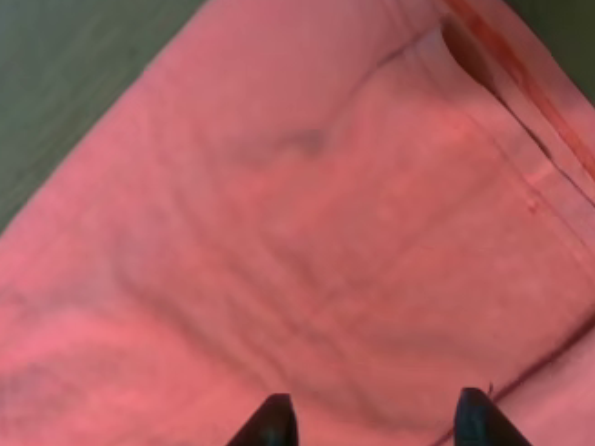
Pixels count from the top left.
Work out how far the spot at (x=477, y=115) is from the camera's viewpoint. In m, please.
About 0.239 m.
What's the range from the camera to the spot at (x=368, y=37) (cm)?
About 26.3 cm.
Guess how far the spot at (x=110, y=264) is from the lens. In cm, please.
About 33.4 cm.
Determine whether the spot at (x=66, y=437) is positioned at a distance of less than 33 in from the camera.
Yep.
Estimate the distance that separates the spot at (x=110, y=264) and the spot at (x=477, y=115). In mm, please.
About 210 mm.
